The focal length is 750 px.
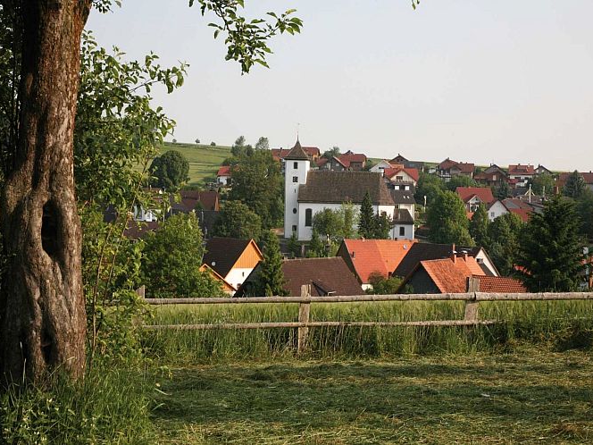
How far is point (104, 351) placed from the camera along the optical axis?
5.71 m

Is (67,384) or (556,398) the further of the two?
(556,398)

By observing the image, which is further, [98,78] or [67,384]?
[98,78]

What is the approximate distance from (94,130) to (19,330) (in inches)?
65.7

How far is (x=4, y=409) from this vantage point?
475 centimetres

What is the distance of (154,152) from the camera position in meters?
6.07

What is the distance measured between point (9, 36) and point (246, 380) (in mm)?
4147

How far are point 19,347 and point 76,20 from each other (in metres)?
2.29

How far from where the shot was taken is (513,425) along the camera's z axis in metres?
5.89

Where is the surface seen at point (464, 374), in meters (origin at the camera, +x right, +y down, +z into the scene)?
(1.82, 1.65, 8.09)

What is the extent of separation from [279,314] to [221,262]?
52094 millimetres

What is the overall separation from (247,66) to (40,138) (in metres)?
1.93

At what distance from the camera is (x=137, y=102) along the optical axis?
5.96 m

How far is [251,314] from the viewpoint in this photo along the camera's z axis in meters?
10.4

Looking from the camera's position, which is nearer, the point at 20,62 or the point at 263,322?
the point at 20,62

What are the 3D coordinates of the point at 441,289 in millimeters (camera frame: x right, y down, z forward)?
(7946, 3643, 40930)

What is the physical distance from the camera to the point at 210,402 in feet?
22.1

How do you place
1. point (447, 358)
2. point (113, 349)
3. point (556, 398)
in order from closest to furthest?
point (113, 349), point (556, 398), point (447, 358)

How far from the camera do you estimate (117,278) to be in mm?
6055

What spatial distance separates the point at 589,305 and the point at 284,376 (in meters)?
5.16

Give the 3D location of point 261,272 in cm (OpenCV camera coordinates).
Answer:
(-198, 279, 4219)

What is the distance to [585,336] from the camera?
390 inches

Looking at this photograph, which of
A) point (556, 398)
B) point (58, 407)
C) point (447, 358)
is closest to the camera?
point (58, 407)
